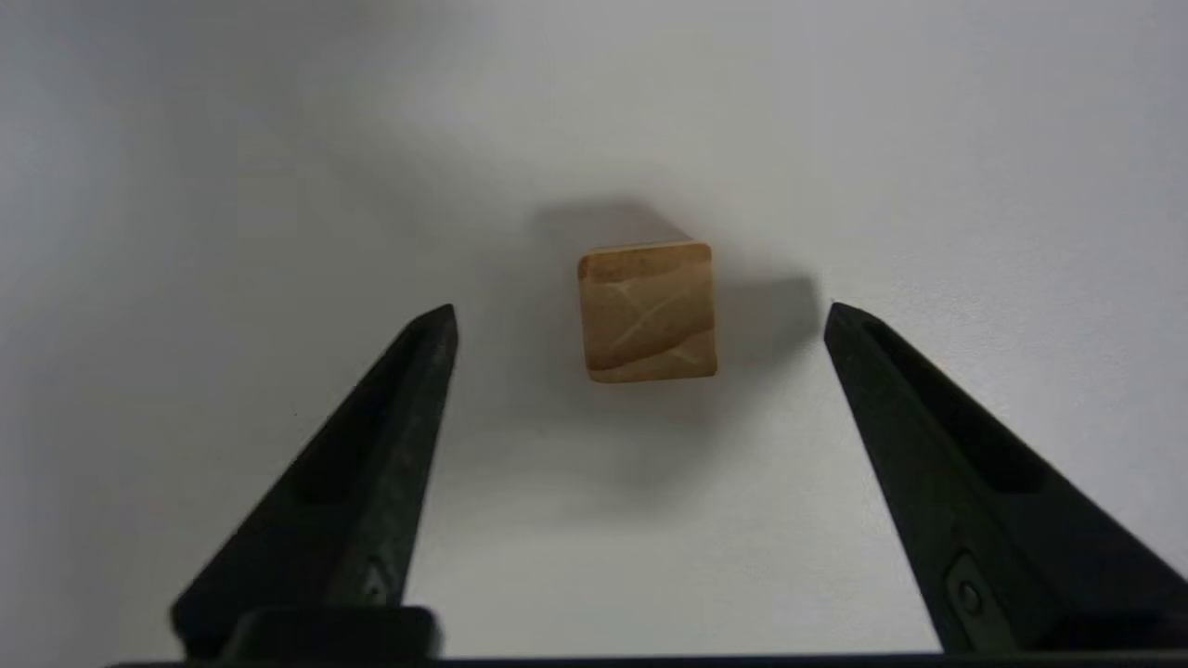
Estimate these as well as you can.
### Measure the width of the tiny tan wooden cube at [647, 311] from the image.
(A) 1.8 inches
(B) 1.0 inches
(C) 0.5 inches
(B) 1.0 inches

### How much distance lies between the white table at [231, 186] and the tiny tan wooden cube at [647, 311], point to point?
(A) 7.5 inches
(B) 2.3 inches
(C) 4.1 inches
(C) 4.1 inches

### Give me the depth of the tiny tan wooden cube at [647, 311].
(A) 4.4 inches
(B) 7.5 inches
(A) 4.4 inches

